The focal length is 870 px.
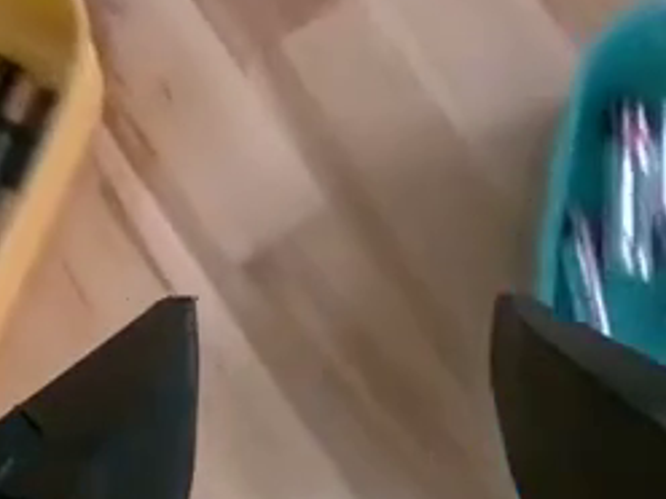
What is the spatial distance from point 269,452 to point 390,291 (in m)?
0.059

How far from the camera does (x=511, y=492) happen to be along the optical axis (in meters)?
0.260

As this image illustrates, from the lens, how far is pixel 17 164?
252mm

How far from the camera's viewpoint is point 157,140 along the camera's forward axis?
0.860 feet

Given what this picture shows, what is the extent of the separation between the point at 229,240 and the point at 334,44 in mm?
68

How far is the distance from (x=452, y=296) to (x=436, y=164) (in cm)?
3.9

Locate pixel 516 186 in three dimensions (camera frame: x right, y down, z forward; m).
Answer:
(0.054, -0.019, 0.264)

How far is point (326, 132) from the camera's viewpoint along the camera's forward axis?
10.38 inches

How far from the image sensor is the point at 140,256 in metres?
0.260

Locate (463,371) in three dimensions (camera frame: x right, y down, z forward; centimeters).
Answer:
(3.7, 3.5, 26.1)

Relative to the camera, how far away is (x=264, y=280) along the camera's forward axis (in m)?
0.261

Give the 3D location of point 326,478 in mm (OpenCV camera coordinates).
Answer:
(-3, 66, 258)

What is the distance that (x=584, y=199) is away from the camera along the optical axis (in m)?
0.257

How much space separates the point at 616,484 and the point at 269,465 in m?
0.190

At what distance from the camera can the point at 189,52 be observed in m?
0.264

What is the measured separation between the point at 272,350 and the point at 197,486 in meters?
0.045

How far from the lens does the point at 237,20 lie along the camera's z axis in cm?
26.5

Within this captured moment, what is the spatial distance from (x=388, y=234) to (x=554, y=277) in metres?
0.051
